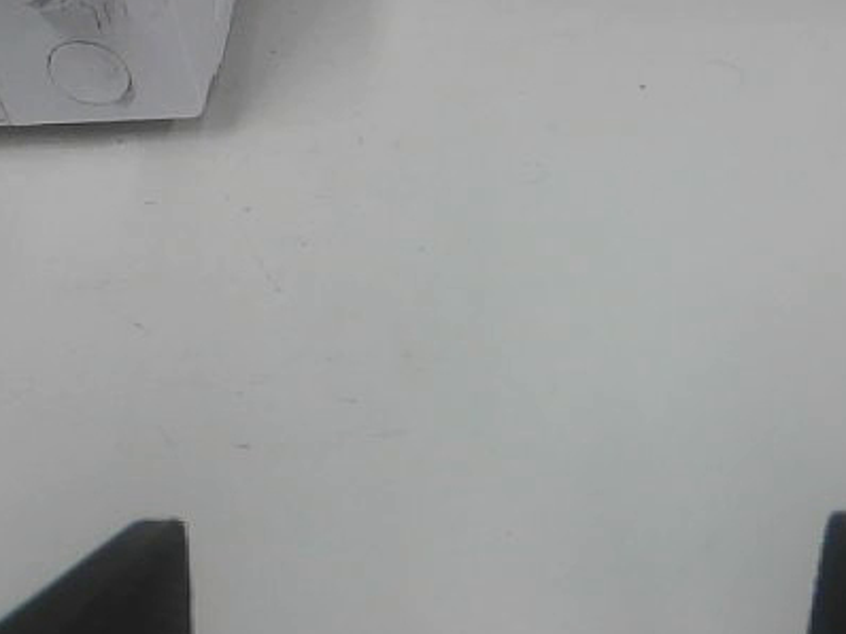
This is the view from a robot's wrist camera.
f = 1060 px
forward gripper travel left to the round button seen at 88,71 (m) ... 0.400
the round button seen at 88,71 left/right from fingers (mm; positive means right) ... -181
